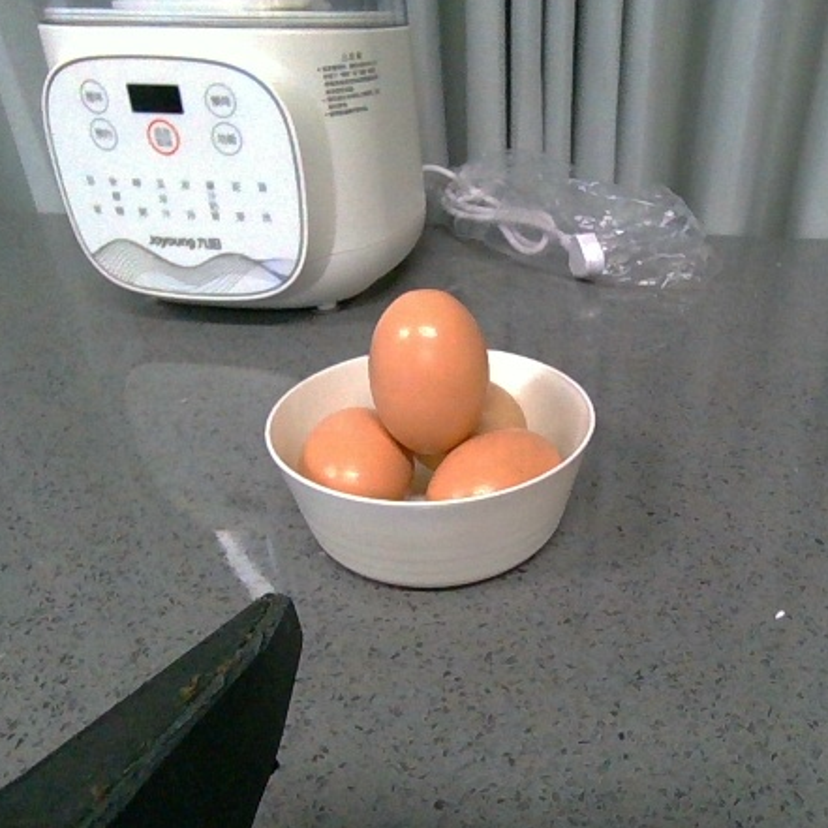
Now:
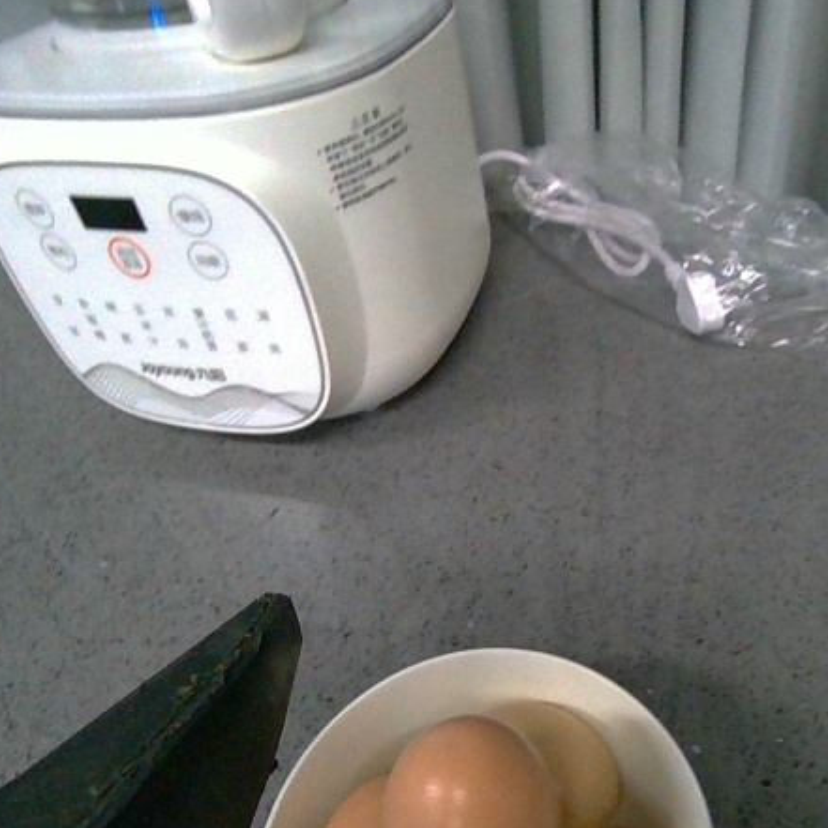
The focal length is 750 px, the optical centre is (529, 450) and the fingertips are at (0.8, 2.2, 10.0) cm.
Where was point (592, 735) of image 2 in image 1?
[509, 401]
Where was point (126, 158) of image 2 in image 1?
[179, 53]
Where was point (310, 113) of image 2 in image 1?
[315, 41]
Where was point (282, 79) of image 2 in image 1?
[298, 15]
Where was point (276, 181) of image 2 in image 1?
[288, 81]
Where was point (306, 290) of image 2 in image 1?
[299, 166]
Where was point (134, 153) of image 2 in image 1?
[185, 49]
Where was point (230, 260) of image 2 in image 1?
[243, 138]
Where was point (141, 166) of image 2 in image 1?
[190, 59]
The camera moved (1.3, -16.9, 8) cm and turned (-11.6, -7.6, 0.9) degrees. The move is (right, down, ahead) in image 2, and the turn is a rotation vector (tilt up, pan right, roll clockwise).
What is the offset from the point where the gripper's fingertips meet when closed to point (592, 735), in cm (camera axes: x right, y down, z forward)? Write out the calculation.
Same point in image 1: (509, 401)
Lens distortion: small
With the camera's turn undone = (509, 401) rotated by (11.6, 7.6, -0.9) degrees = (608, 243)
Parallax in y = 243 - 735 = -492 px
Pixels from centre = 243 - 450 = -207 px
Depth = (focal length · move down - pixels from centre · move ahead) / parallax = (750 · (-16.9) - (-207) · 8) / (-492) = (-12675 - (-1656)) / (-492) = -11019 / (-492) = 22.4 cm
Right of the camera = (x - centre x) · depth / focal length = (592 - 529) · 22.4 / 750 = 1.9 cm
Down from the camera = (y - centre y) · depth / focal length = (735 - 450) · 22.4 / 750 = 8.5 cm
From the fingertips = (right, down, depth) - fingertips = (1.9, 8.5, 22.4) - (0.8, 2.2, 10.0) = (1.1, 6.3, 12.4) cm
Would the fingertips close on that exact spot? no
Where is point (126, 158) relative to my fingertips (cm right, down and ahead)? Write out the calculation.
Same point in image 1: (179, 53)
Lens distortion: small
With the camera's turn undone = (179, 53) rotated by (11.6, 7.6, -0.9) degrees = (247, -131)
Parallax in y = -131 - 158 = -289 px
Pixels from centre = -131 - 450 = -581 px
Depth = (focal length · move down - pixels from centre · move ahead) / parallax = (750 · (-16.9) - (-581) · 8) / (-289) = (-12675 - (-4648)) / (-289) = -8027 / (-289) = 27.8 cm
Right of the camera ≈ -15.1 cm
Down from the camera ≈ -11.0 cm
From the fingertips = (right, down, depth) - fingertips = (-15.1, -11.0, 27.8) - (0.8, 2.2, 10.0) = (-15.9, -13.2, 17.8) cm
Would the fingertips close on that exact spot? no
